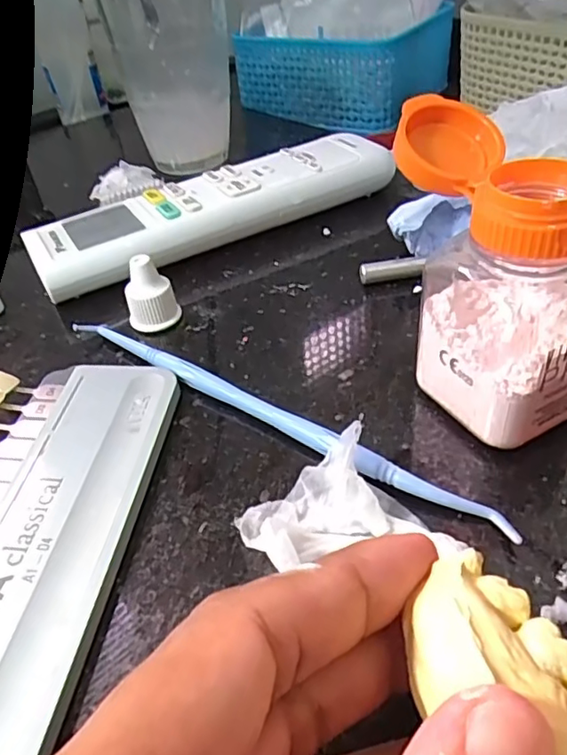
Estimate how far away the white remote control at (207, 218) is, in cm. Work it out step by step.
Edges: (35, 270), (389, 149)
Real span parallel to the image plane ≈ 17.4 cm
Span in the image = √((389 − 35)² + (270 − 149)²) = 374 px
Focal length ≈ 580 px
Depth = focal length × real span / span in the image = 580 × 17.4 / 374 = 27.0 cm
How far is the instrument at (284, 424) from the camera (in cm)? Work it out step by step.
Edges: (82, 325), (522, 538)
Real span parallel to the image plane ≈ 15.2 cm
Span in the image = √((522 − 82)² + (538 − 325)²) = 489 px
Depth = focal length × real span / span in the image = 580 × 15.2 / 489 = 18.0 cm
